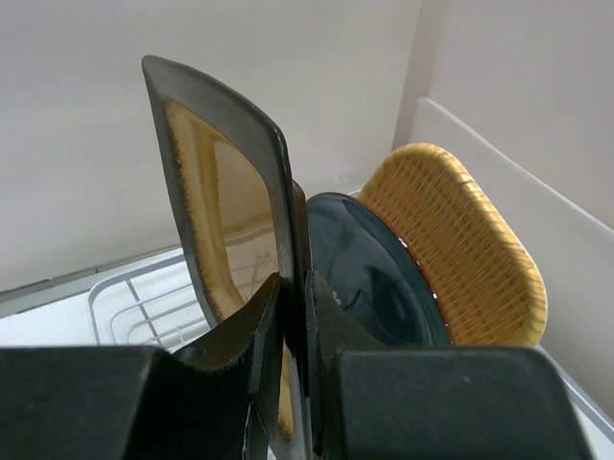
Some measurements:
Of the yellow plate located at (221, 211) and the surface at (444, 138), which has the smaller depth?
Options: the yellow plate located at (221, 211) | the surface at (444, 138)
the yellow plate located at (221, 211)
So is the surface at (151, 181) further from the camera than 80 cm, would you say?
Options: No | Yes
No
